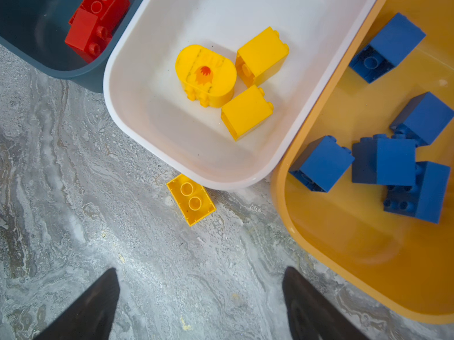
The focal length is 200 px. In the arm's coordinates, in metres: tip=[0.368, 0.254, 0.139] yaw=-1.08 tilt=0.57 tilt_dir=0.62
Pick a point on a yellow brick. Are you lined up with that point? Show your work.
Yellow brick: pixel (190, 195)
Going straight down, the gripper lands at: (206, 227)
Gap right in the picture ≈ -0.015 m
Gap up in the picture ≈ 0.034 m
Picture right, in the arm's axes = (cos(yaw), sin(yaw)) = (cos(-1.08), sin(-1.08)) = (0.471, -0.882)
Picture up, in the arm's axes = (-sin(yaw), cos(yaw)) = (0.882, 0.471)
Move = gap right × picture right + gap up × picture up = -0.015 × (0.471, -0.882) + 0.034 × (0.882, 0.471) = (0.023, 0.029) m
Goal = tip + move = (0.368, 0.254) + (0.023, 0.029) = (0.391, 0.283) m
Length of the move = √(0.023² + 0.029²) = 0.037 m
Lined up (within 0.02 m)? 0.037 ≥ 0.02, so no
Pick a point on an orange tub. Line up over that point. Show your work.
Orange tub: pixel (409, 260)
Going straight down, the gripper lands at: (206, 227)
Gap right in the picture ≈ 0.189 m
Gap up in the picture ≈ -0.023 m
Picture right, in the arm's axes = (cos(yaw), sin(yaw)) = (cos(-1.08), sin(-1.08)) = (0.471, -0.882)
Picture up, in the arm's axes = (-sin(yaw), cos(yaw)) = (0.882, 0.471)
Move = gap right × picture right + gap up × picture up = 0.189 × (0.471, -0.882) + (-0.023) × (0.882, 0.471) = (0.069, -0.178) m
Goal = tip + move = (0.368, 0.254) + (0.069, -0.178) = (0.437, 0.076) m
Length of the move = √(0.069² + (-0.178)²) = 0.191 m
Lined up before moving (within 0.02 m)? 0.191 ≥ 0.02, so no
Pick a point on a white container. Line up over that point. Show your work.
White container: pixel (179, 130)
Going straight down, the gripper lands at: (206, 227)
Gap right in the picture ≈ -0.030 m
Gap up in the picture ≈ 0.102 m
Picture right, in the arm's axes = (cos(yaw), sin(yaw)) = (cos(-1.08), sin(-1.08)) = (0.471, -0.882)
Picture up, in the arm's axes = (-sin(yaw), cos(yaw)) = (0.882, 0.471)
Move = gap right × picture right + gap up × picture up = -0.030 × (0.471, -0.882) + 0.102 × (0.882, 0.471) = (0.076, 0.075) m
Goal = tip + move = (0.368, 0.254) + (0.076, 0.075) = (0.444, 0.329) m
Length of the move = √(0.076² + 0.075²) = 0.107 m
Lined up before moving (within 0.02 m)? 0.107 ≥ 0.02, so no
